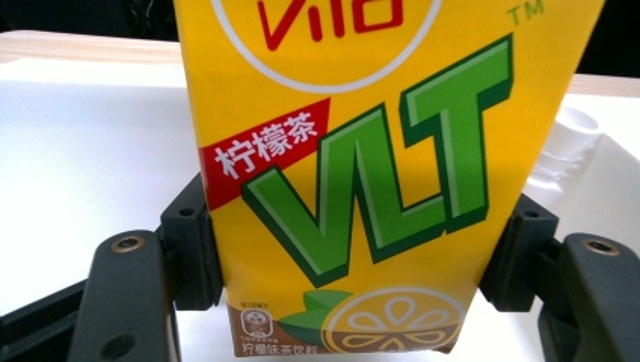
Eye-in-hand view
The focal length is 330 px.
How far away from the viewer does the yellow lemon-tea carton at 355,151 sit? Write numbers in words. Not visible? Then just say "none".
six centimetres
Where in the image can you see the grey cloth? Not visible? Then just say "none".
none
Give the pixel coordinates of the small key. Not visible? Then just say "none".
none
